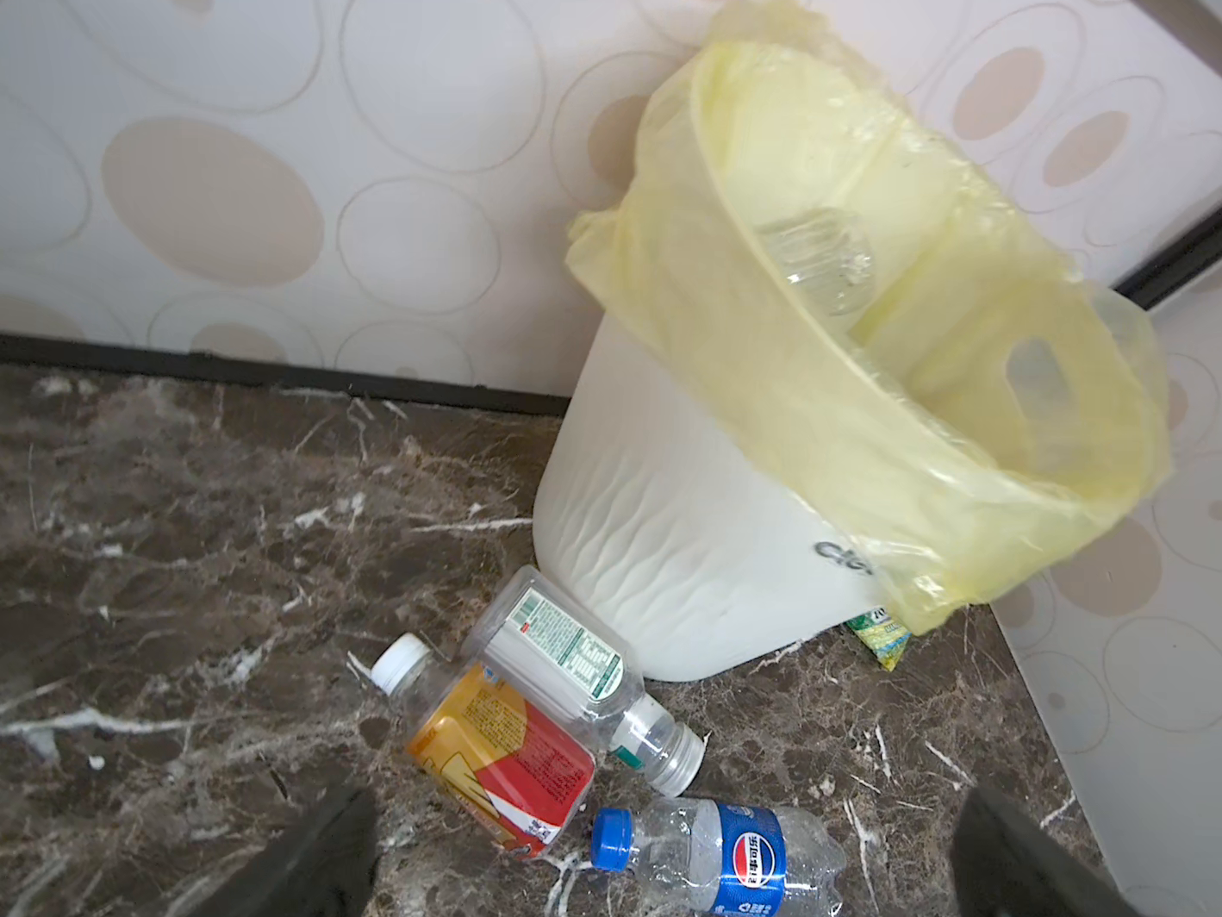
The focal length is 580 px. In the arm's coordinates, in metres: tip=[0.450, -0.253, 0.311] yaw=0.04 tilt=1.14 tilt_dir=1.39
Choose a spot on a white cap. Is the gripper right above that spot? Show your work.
White cap: at (408, 648)
Where the gripper would land: (415, 903)
Gap right in the image: about -0.035 m
Gap up in the image: about 0.110 m
Image right, in the arm's axes = (cos(yaw), sin(yaw)) = (cos(0.04), sin(0.04)) = (0.999, 0.040)
Image up, in the arm's axes = (-sin(yaw), cos(yaw)) = (-0.040, 0.999)
Move = gap right * image right + gap up * image up = -0.035 * (0.999, 0.040) + 0.110 * (-0.040, 0.999) = (-0.039, 0.108) m
Goal = tip + move = (0.450, -0.253) + (-0.039, 0.108) = (0.411, -0.145) m
Length of the move = sqrt((-0.039)^2 + 0.108^2) = 0.115 m
Lined up (within 0.02 m)? 0.115 >= 0.02, so no
